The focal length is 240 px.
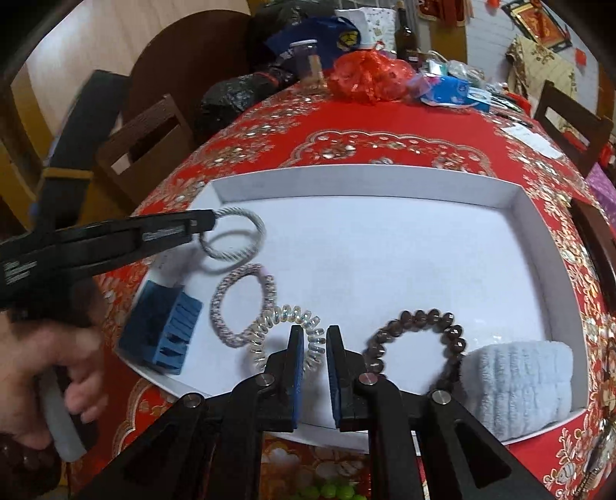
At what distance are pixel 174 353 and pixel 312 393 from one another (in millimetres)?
103

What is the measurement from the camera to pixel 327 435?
4.11 inches

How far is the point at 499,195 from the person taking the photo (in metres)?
0.170

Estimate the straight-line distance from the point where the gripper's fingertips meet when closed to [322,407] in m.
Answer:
0.043

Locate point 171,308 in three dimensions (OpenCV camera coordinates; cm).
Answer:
(-10.2, 2.6, 15.2)

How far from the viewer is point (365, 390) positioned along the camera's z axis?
0.072 meters

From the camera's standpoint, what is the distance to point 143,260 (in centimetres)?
24.4

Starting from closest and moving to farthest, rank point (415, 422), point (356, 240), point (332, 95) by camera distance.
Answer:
point (415, 422)
point (356, 240)
point (332, 95)

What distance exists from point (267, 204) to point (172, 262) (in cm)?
11.5

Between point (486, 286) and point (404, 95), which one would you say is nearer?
point (486, 286)

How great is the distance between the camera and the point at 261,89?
67.5 centimetres

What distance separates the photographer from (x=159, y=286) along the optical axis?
0.169 meters

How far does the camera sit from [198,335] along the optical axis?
0.544 feet

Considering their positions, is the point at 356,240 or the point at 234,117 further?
the point at 234,117

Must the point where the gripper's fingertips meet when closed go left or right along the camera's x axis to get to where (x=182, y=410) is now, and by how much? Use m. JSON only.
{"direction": "left", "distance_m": 0.042}

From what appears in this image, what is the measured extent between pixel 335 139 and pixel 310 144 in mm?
38

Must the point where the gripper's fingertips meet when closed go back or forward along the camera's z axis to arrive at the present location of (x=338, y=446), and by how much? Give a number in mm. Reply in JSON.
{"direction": "back", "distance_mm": 41}

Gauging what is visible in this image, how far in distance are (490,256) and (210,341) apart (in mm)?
233

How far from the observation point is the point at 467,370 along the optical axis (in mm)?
95

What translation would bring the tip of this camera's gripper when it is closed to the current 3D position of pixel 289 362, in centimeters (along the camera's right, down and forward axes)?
(-1.0, 0.0, -3.7)

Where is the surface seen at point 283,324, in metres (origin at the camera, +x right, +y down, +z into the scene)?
(-0.018, 0.034, 0.158)

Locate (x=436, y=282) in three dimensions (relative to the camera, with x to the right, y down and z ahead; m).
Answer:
(0.091, 0.007, 0.154)

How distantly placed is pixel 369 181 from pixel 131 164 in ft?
2.617

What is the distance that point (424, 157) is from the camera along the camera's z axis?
254 mm

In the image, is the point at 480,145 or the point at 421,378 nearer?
the point at 421,378

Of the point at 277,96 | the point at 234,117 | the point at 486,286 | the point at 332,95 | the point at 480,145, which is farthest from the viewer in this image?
the point at 234,117

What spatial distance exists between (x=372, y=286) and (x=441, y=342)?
0.203 ft
